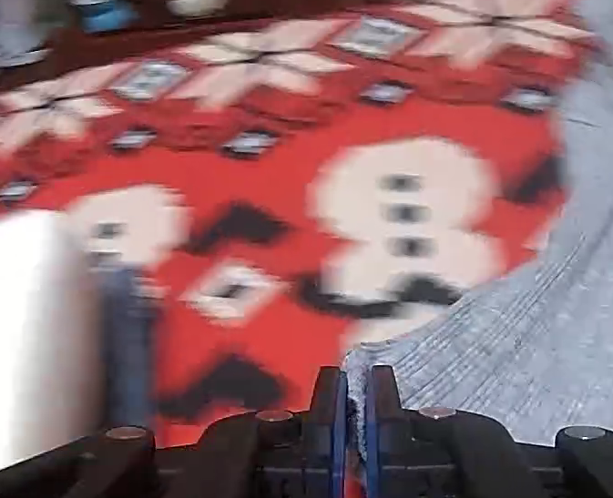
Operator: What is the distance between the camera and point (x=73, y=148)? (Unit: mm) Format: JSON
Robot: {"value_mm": 354}
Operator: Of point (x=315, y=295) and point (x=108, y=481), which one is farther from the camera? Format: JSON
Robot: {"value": "point (x=315, y=295)"}
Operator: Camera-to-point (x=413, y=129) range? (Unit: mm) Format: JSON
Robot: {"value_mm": 300}
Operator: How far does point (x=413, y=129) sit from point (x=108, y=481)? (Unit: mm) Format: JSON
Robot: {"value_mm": 245}
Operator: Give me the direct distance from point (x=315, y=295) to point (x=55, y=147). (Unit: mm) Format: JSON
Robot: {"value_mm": 194}
